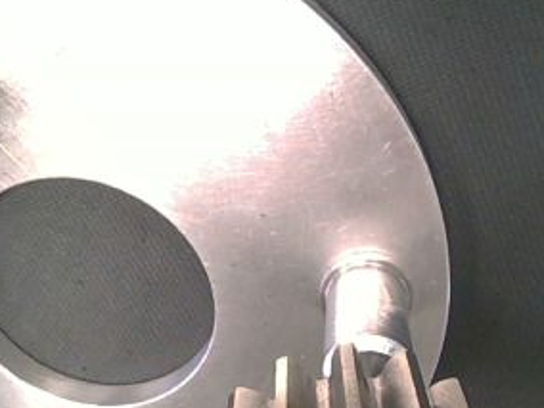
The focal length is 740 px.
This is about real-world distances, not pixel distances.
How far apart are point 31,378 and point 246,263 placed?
0.171ft

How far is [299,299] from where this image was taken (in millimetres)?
133

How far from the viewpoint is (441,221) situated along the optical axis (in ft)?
0.412

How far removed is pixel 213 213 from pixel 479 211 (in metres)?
0.047

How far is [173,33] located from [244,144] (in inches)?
0.79

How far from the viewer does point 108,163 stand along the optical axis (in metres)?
0.125

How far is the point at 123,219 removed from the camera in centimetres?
13.5

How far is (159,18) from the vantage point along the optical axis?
11.6 centimetres

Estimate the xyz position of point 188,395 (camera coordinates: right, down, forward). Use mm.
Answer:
(-16, 38, 143)

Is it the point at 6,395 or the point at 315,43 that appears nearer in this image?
the point at 315,43

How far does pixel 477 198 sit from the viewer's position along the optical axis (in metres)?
0.130

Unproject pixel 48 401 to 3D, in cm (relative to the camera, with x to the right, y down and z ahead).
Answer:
(-4.5, 4.0, 14.6)

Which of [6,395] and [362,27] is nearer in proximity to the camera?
[362,27]

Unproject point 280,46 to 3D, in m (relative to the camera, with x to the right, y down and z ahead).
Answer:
(0.001, -0.023, 0.117)

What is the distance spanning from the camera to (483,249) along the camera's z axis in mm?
133

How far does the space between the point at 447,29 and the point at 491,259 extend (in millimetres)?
42

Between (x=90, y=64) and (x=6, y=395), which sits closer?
(x=90, y=64)

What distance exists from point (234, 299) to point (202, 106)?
0.035 metres

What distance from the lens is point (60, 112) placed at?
122 mm

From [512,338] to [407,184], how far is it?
4.1cm

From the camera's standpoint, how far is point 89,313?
0.472ft
